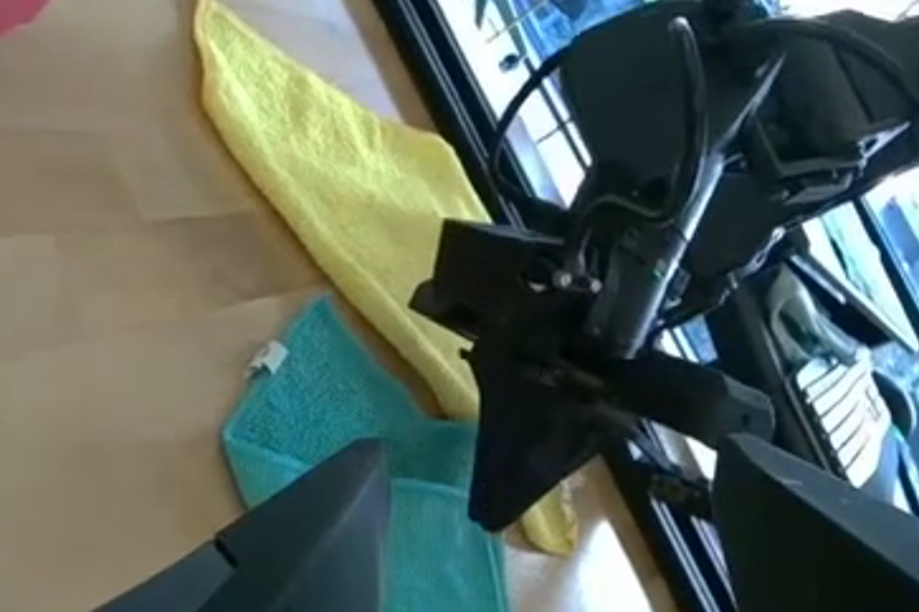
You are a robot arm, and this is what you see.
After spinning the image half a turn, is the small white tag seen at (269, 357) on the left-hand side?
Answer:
No.
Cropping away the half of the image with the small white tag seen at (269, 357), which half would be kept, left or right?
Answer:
Right.
